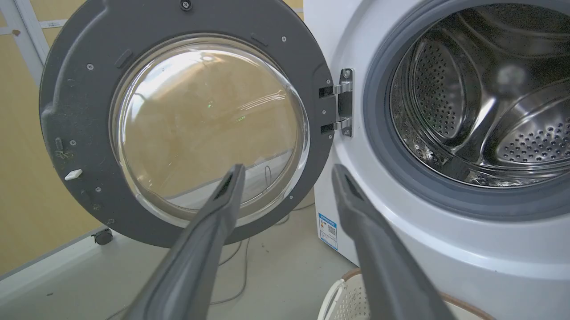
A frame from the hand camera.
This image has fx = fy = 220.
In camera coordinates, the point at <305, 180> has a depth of 45.8 cm.
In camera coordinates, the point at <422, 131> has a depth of 68.1 cm.
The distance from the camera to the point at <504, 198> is 30.9 cm.
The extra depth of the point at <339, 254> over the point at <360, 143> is 21.9 cm.
